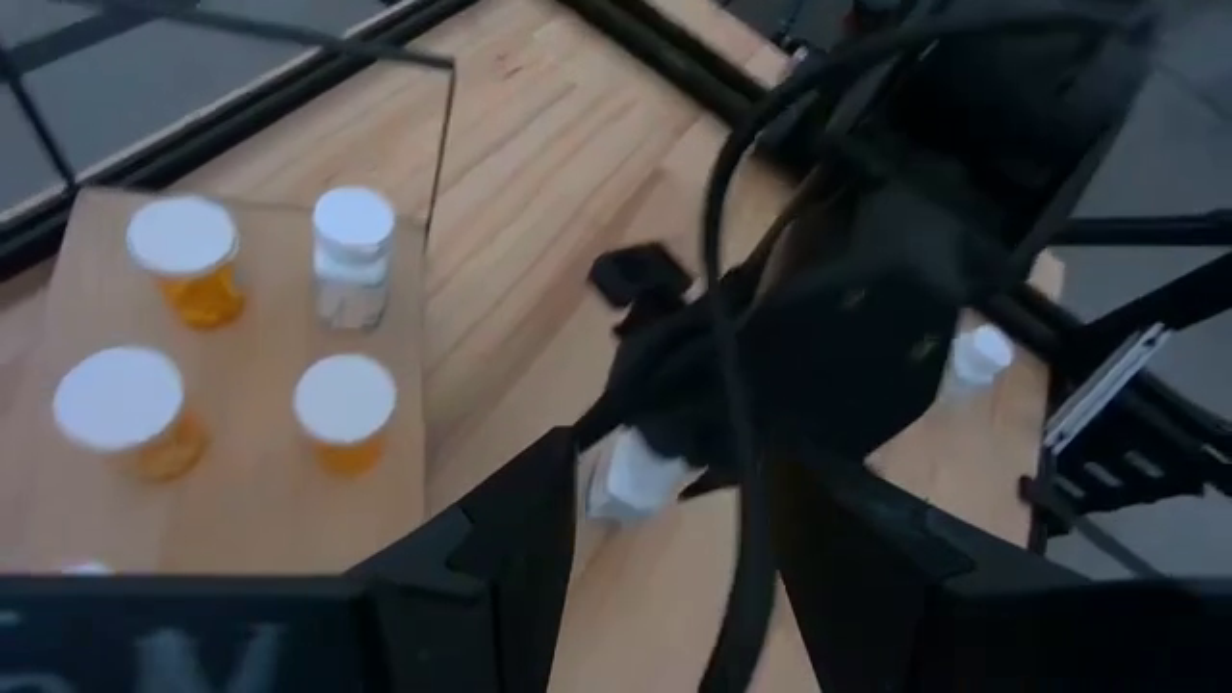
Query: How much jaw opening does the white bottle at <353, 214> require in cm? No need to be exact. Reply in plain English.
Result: To fit around the white bottle at <353, 214>, the fingers should spread 4 cm.
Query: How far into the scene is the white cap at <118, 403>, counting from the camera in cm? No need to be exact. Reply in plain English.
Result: The range from the camera to the white cap at <118, 403> is 26 cm.
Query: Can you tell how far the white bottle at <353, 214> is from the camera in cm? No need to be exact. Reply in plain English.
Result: The white bottle at <353, 214> lies at roughly 32 cm from the camera.
